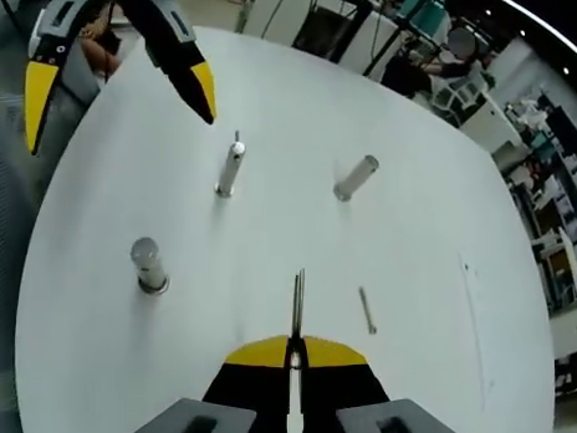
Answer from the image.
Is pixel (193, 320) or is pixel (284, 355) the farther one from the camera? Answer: Pixel (193, 320)
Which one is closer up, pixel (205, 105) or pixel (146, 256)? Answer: Pixel (146, 256)
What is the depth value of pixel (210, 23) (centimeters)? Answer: 202 centimeters
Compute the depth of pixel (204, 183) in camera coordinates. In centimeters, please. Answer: 25 centimeters
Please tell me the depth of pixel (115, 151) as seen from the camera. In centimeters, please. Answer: 23 centimeters
